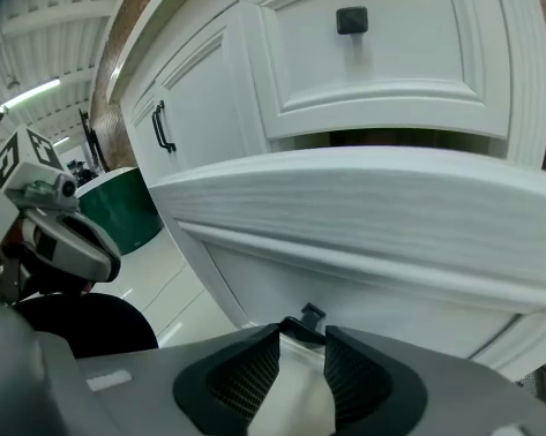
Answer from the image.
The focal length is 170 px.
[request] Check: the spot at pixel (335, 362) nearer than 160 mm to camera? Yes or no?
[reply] yes
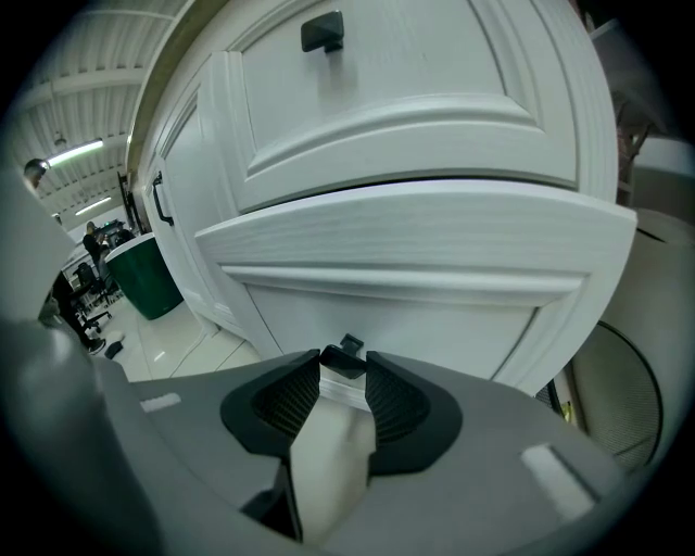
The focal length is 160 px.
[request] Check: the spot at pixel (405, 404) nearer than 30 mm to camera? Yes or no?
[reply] no
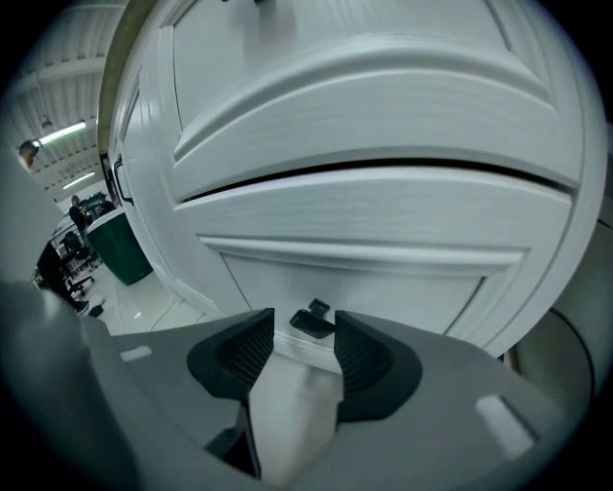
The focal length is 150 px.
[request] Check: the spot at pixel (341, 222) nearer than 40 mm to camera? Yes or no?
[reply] no
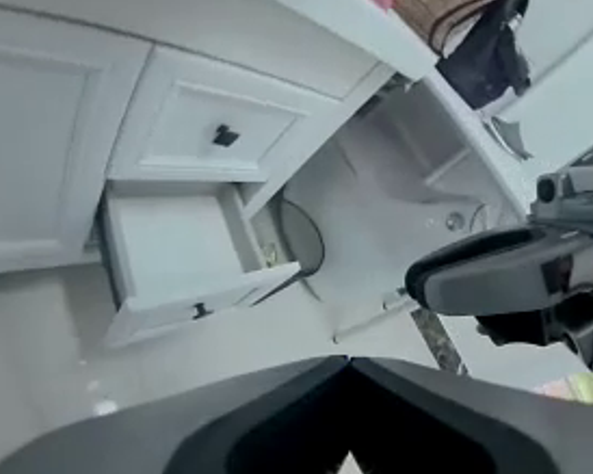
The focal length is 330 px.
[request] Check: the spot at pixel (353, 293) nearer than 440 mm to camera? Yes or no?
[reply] no
